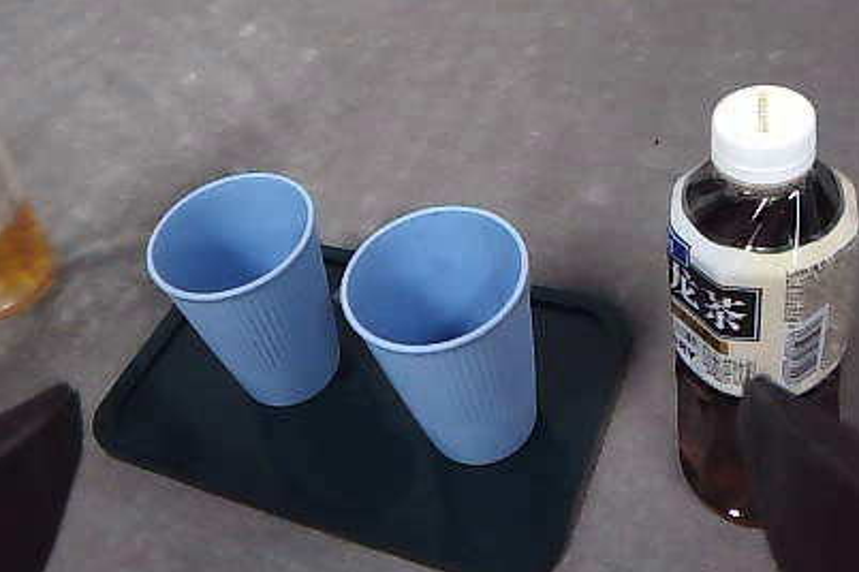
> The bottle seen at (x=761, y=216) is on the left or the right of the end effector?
right
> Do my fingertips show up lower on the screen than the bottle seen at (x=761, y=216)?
yes
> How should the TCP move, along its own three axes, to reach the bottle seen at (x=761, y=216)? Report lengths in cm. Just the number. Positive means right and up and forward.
11, -5, 18
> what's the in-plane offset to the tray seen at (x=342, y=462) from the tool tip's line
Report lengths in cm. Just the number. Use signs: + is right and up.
-3, -23
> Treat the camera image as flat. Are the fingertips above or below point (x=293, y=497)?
above
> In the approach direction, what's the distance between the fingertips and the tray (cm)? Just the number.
29
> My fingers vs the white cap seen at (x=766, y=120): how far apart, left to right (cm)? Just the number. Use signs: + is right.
11
